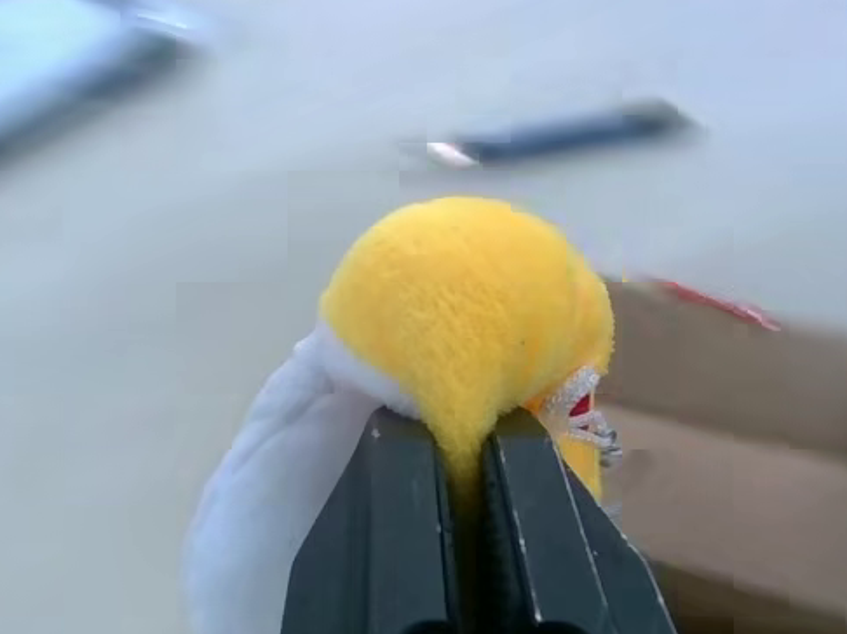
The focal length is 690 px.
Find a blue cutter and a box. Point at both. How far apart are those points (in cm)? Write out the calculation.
Blue cutter: pixel (558, 134), depth ≈ 36.6 cm
Box: pixel (785, 451), depth ≈ 24.0 cm
Difference across the image ≈ 16.2 cm
Depth difference = 36.6 − 24.0 = 12.6 cm
Straight-line distance = √(difference across the image² + depth difference²) = √(16.2² + 12.6²) = 20.5 cm
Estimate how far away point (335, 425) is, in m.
0.09
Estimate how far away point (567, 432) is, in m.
0.10
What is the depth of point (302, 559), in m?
0.07
